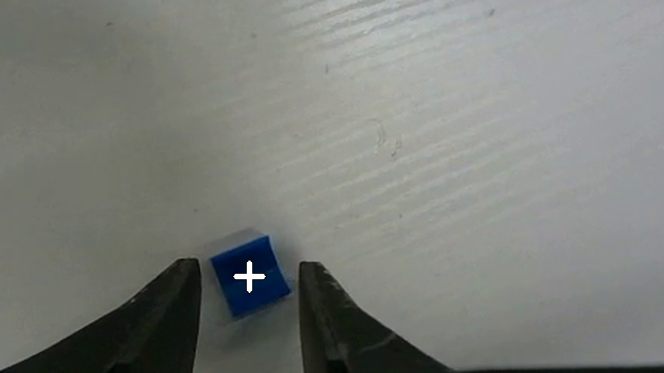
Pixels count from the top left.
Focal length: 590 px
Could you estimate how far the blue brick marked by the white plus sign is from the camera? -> 149 millimeters
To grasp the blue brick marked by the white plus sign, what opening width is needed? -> 16 millimeters
